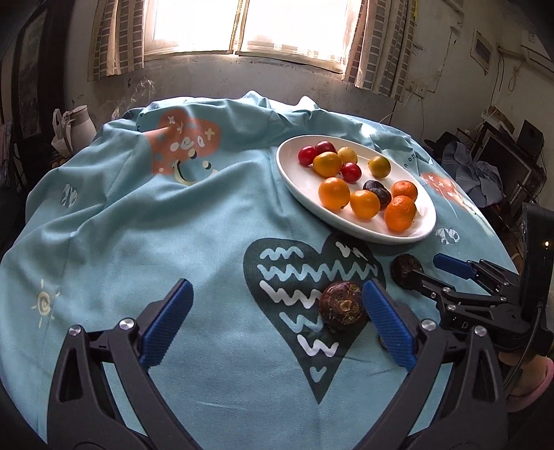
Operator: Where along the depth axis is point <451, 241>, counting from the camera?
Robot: 25.2cm or so.
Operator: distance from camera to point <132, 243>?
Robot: Depth: 17.2cm.
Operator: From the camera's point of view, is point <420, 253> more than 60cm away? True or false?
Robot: false
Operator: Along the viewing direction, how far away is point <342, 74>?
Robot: It's roughly 80.8cm from the lens.
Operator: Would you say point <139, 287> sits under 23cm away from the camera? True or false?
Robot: true
